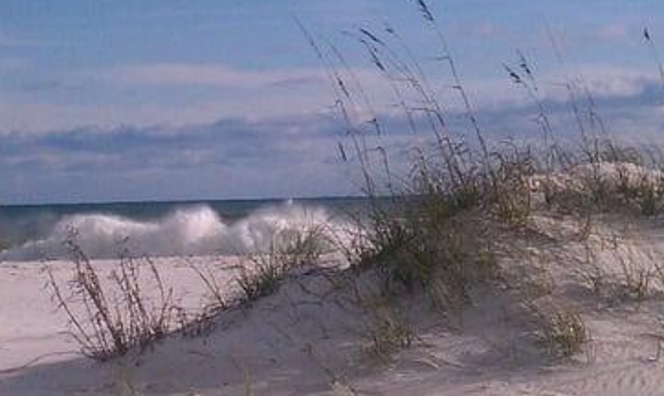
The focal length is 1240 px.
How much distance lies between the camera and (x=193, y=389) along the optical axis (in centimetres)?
651

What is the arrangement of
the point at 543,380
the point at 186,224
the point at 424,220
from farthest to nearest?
1. the point at 186,224
2. the point at 424,220
3. the point at 543,380

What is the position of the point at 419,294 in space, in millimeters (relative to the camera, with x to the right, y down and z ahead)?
(486, 537, 6933)

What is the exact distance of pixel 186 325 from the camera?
7468 mm

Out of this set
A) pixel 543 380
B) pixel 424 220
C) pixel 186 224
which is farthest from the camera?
pixel 186 224

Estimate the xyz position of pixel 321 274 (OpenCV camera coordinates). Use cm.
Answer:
(-6, 46, 749)

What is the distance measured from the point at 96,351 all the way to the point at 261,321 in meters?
1.00

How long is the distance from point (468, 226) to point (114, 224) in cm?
2219

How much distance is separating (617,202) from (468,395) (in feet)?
7.28

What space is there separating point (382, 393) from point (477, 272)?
3.58ft

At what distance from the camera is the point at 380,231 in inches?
284

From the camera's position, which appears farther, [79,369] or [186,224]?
[186,224]

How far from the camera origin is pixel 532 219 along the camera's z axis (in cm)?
716

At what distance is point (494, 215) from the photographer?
23.4ft

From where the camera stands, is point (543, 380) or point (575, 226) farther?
point (575, 226)

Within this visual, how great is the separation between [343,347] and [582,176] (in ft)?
6.75

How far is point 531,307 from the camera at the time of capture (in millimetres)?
6459

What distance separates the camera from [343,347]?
661cm

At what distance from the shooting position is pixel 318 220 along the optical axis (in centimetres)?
846

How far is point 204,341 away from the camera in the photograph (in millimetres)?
7093

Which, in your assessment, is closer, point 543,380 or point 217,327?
point 543,380

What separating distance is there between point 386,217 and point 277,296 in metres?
0.82

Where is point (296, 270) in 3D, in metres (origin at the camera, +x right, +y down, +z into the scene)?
(-0.22, 0.45, 7.79)
